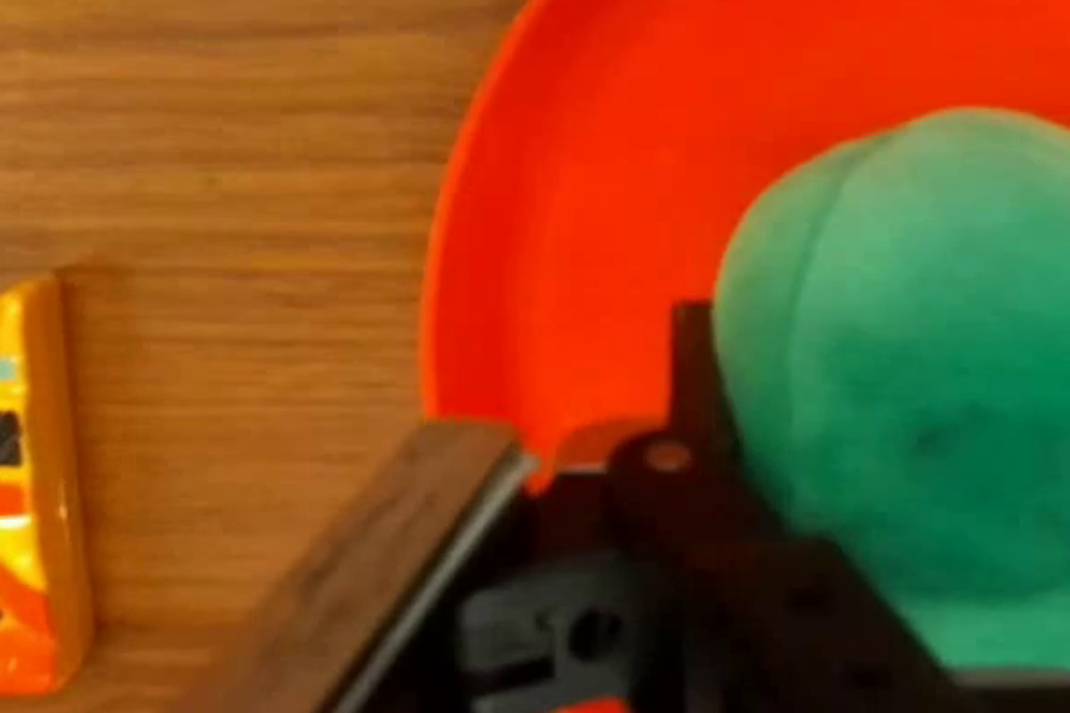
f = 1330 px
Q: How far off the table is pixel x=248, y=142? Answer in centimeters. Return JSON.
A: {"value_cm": 0.0}
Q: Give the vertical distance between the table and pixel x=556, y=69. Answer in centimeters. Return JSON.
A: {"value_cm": 2.1}
